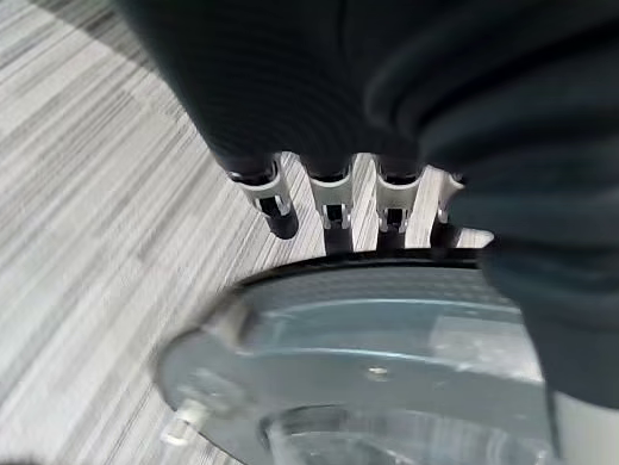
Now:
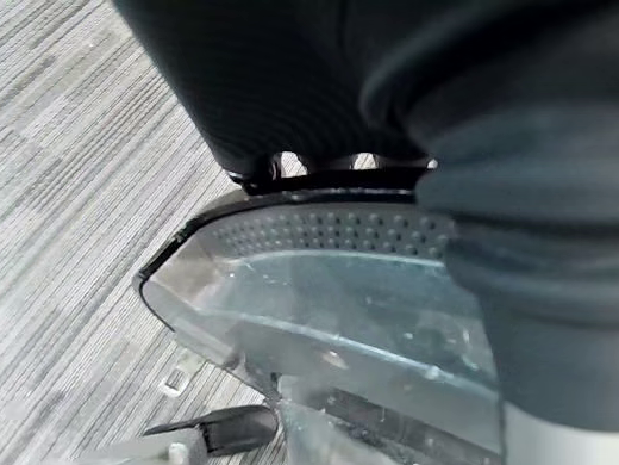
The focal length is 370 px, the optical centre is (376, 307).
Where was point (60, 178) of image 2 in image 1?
out of view
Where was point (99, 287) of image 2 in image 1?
[1, 382]
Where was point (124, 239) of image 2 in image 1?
[30, 324]
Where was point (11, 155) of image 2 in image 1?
out of view
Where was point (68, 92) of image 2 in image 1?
out of view
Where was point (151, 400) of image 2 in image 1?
out of view
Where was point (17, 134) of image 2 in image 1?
out of view
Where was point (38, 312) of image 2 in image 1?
out of view
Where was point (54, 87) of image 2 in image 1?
out of view
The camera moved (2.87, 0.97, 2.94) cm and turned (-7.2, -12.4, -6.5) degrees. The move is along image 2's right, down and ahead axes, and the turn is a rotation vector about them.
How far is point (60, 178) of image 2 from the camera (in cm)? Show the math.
Same point in image 1: out of view, so can't triangulate
Estimated depth ~ 52.2 cm
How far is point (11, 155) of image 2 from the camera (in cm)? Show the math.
Same point in image 1: out of view, so can't triangulate
Estimated depth ~ 50.6 cm
